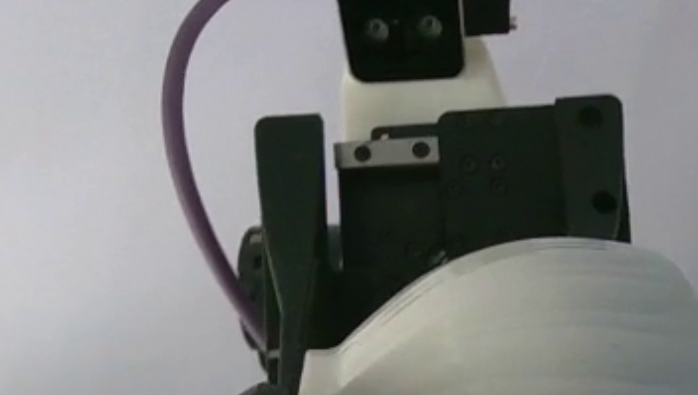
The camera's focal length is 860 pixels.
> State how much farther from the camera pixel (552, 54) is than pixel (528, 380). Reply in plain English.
Roughly 562 mm.
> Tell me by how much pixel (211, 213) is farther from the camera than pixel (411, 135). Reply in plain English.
Estimated 475 mm.
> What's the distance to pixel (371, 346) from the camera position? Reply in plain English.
145 mm.
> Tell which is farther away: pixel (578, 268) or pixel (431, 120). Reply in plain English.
Pixel (431, 120) lies farther out.
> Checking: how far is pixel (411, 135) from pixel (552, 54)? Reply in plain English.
Around 425 mm.
